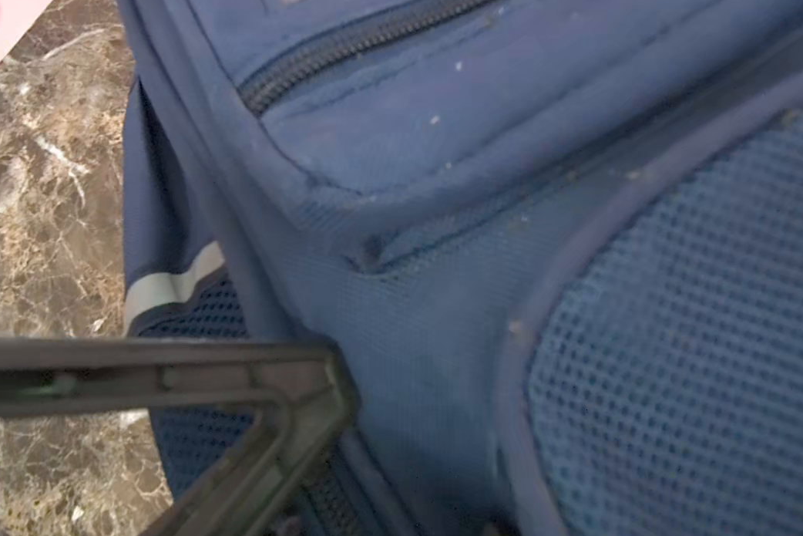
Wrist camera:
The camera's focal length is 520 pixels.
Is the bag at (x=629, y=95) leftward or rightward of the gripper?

right

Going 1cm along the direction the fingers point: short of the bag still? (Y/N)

Y.

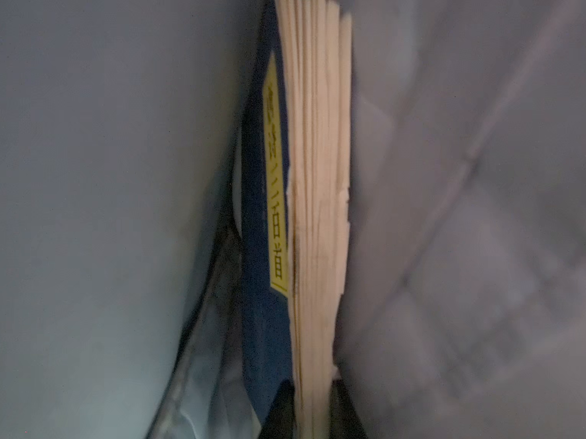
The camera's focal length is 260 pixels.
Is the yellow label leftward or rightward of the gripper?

left

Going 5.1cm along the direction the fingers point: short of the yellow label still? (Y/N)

N.

